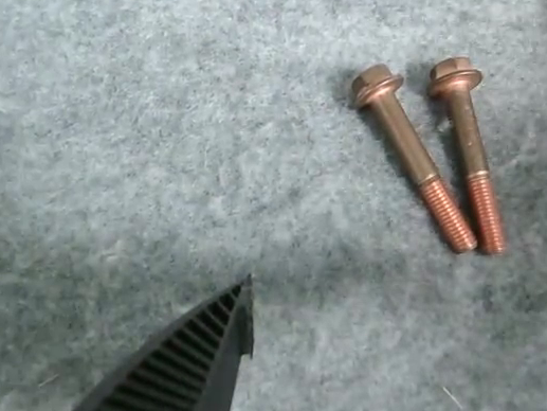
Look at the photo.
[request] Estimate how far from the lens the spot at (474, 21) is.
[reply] 21.3 centimetres
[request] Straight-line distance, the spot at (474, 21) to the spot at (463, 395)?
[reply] 15.8 centimetres
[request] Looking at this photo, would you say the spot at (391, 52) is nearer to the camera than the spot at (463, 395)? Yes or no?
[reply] no
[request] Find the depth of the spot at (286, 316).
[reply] 16.1 centimetres
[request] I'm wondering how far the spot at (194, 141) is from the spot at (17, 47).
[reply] 7.7 centimetres
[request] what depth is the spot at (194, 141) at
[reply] 18.0 centimetres
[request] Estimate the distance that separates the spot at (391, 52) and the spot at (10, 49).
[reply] 15.2 centimetres
